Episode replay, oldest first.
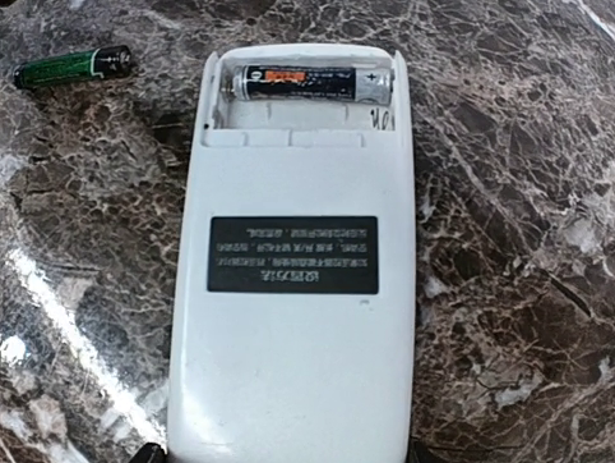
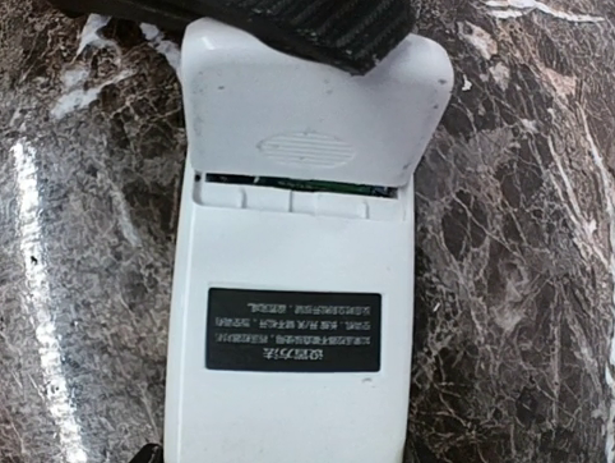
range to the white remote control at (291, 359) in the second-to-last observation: 0.09 m
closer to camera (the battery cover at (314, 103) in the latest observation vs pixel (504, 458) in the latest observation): The battery cover at (314, 103) in the latest observation
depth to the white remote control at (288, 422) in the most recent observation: 0.08 m
